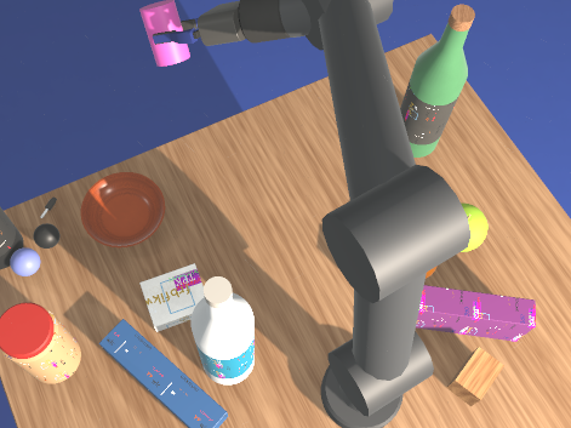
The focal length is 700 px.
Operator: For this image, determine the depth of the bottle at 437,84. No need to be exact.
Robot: 979 millimetres.
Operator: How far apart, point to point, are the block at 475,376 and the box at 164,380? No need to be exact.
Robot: 424 millimetres.
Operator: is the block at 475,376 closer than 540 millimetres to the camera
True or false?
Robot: False.
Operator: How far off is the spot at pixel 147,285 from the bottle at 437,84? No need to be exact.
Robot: 504 millimetres.
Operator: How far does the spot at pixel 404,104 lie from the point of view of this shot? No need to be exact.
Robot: 1071 millimetres.
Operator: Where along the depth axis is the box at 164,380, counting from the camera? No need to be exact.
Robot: 943 millimetres.
